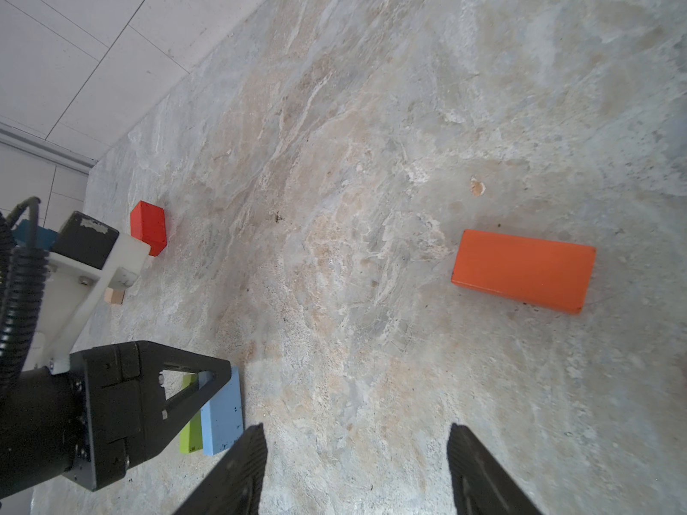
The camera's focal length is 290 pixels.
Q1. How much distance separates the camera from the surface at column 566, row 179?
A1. The photo places the surface at column 566, row 179 at a depth of 151 mm.

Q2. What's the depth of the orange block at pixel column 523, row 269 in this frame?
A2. In this image, the depth of the orange block at pixel column 523, row 269 is roughly 141 mm.

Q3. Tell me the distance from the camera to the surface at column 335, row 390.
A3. The surface at column 335, row 390 appears at a camera distance of 204 mm.

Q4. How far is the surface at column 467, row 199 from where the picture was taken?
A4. From where the picture was taken, the surface at column 467, row 199 is about 180 mm away.

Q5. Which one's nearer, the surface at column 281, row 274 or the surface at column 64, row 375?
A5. In the comparison between the surface at column 281, row 274 and the surface at column 64, row 375, the closer to the camera is the surface at column 64, row 375.

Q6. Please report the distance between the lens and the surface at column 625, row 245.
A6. The surface at column 625, row 245 appears at a camera distance of 132 mm.

